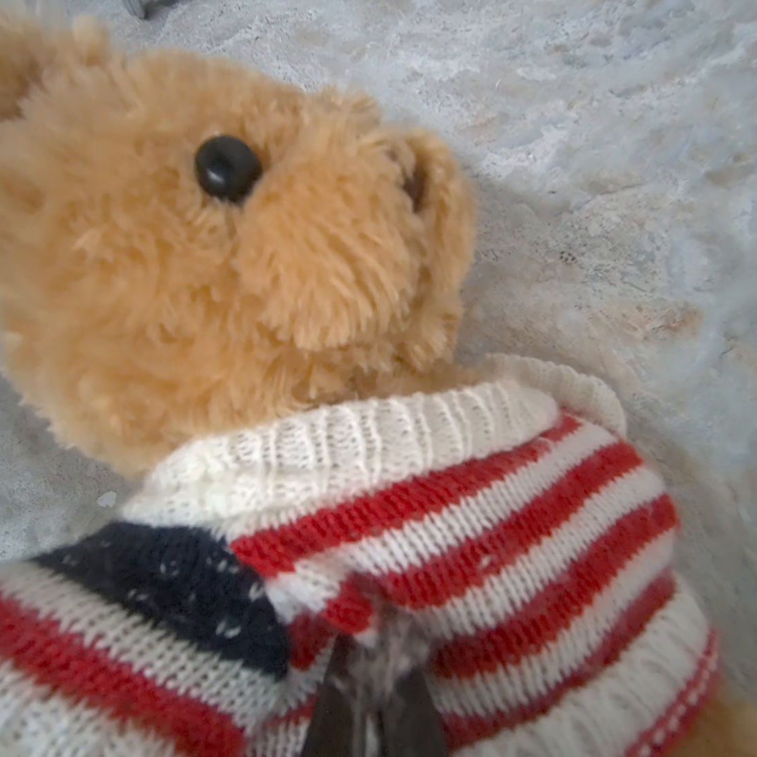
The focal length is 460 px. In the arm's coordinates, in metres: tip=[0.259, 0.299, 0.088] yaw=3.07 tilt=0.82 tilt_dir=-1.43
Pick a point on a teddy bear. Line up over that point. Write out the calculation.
Teddy bear: at (157, 256)
Where the gripper would land: (405, 599)
Error right in the picture ~ -0.033 m
Error up in the picture ~ 0.069 m
Picture right, in the arm's axes = (cos(yaw), sin(yaw)) = (cos(3.07), sin(3.07)) = (-0.997, 0.072)
Picture up, in the arm's axes = (-sin(yaw), cos(yaw)) = (-0.072, -0.997)
Move = error right * picture right + error up * picture up = -0.033 * (-0.997, 0.072) + 0.069 * (-0.072, -0.997) = (0.028, -0.071) m
Goal = tip + move = (0.259, 0.299) + (0.028, -0.071) = (0.287, 0.228) m
Distance to move = sqrt(0.028**2 + (-0.071)**2) = 0.076 m
Lined up to begin with (within 0.02 m)? 0.076 >= 0.02, so no
